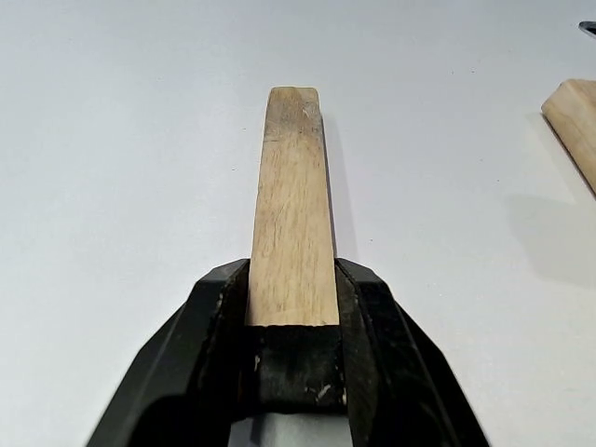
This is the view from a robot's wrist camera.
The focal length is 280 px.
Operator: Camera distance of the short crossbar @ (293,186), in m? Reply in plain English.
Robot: As far as I can tell, the short crossbar @ (293,186) is 0.114 m from the camera.
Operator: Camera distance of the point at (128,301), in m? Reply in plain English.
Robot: As far as I can tell, the point at (128,301) is 0.106 m from the camera.
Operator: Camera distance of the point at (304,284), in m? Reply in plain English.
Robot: As far as I can tell, the point at (304,284) is 0.091 m from the camera.
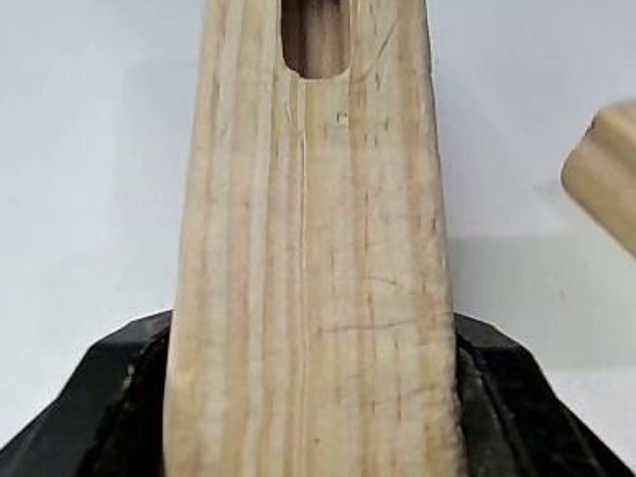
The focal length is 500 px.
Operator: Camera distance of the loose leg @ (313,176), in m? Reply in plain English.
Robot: As far as I can tell, the loose leg @ (313,176) is 0.083 m from the camera.
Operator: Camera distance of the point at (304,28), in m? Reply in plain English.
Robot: As far as I can tell, the point at (304,28) is 0.107 m from the camera.
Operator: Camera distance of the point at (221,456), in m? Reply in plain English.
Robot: As far as I can tell, the point at (221,456) is 0.066 m from the camera.
